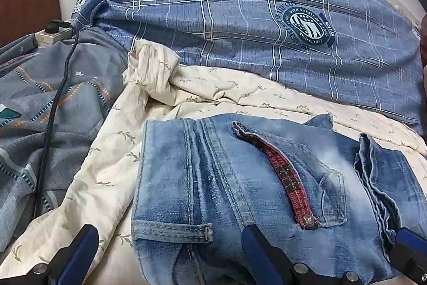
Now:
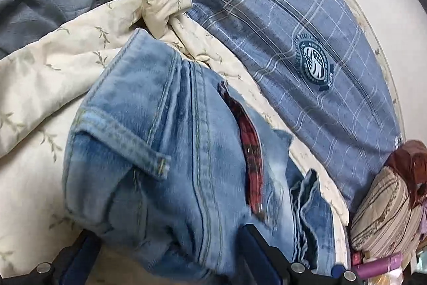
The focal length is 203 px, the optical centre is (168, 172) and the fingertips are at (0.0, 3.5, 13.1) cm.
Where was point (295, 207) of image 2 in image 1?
[364, 180]
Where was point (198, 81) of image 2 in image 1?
[213, 139]
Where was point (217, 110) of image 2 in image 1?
[238, 155]
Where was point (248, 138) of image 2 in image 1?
[277, 161]
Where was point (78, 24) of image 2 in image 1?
[102, 139]
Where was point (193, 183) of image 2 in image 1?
[241, 230]
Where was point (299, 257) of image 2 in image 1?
[384, 229]
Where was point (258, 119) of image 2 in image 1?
[287, 127]
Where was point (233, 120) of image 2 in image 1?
[257, 153]
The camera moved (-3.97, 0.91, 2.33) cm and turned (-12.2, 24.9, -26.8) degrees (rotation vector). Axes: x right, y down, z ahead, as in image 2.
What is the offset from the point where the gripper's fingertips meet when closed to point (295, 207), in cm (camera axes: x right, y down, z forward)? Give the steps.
In image 1: (364, 180)
Lens distortion: too large to triangulate
Depth ≈ 24.0 cm
Right of the camera ≈ 17.6 cm
Down from the camera ≈ 4.8 cm
From the fingertips = (right, down, depth) - fingertips = (17.6, 4.8, 24.0) - (0.0, 3.5, 13.1) = (17.6, 1.3, 10.9) cm
If I closed now, would that point be between the fingertips? no
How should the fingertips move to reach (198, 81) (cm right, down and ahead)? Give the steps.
In image 1: (213, 139)
Lens distortion: small
With the camera's turn undone = (213, 139) rotated by (12.2, -24.9, 26.8) degrees = (147, 99)
Shift in x = 147 - 198 = -51 px
Pixels from centre = 147 - 168 = -21 px
Depth = (focal length * move right - pixels from centre * move ahead) / shift = (203 * (-3.97) - (-21) * 2.33) / (-51) = (-805.91 - (-48.93)) / (-51) = -756.98 / (-51) = 14.8 cm
Right of the camera ≈ 2.3 cm
Down from the camera ≈ -7.1 cm
From the fingertips = (right, down, depth) - fingertips = (2.3, -7.1, 14.8) - (0.0, 3.5, 13.1) = (2.3, -10.6, 1.7) cm
If I closed now, would that point be between the fingertips? no
